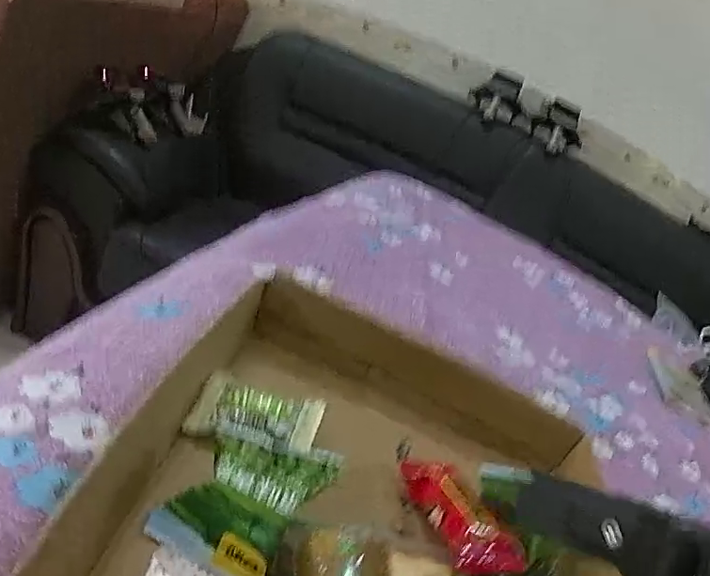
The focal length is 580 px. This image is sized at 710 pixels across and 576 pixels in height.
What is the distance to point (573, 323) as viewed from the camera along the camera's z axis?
0.575 meters

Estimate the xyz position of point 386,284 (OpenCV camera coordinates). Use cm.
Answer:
(2.3, -0.3, 43.7)

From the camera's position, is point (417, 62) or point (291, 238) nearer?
point (291, 238)

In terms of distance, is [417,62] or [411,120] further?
[417,62]

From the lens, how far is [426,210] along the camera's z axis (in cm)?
67.6

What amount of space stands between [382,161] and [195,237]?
55.4 centimetres

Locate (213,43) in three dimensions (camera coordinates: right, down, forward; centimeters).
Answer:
(-41.4, -75.5, 159.6)

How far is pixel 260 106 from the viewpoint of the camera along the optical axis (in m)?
1.545

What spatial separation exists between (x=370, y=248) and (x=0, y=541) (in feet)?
1.247

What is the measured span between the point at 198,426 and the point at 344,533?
0.262 ft

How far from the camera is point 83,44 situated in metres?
1.098

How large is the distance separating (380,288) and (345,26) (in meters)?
1.529

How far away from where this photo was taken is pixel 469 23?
1.614 metres

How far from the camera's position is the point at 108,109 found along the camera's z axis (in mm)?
1184

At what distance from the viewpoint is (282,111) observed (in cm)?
155.2

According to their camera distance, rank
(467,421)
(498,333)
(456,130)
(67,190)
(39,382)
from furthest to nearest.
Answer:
(456,130) > (67,190) > (498,333) > (467,421) > (39,382)

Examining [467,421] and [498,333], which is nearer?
[467,421]

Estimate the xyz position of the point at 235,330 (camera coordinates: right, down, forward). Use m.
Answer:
(-0.058, 0.019, 0.276)

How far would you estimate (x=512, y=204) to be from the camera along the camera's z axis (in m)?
1.487

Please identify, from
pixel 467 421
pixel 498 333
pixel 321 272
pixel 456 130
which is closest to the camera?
pixel 467 421

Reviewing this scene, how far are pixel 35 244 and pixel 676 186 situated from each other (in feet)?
5.820

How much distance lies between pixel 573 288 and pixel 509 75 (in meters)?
1.103

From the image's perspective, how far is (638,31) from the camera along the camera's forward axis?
1.486 metres
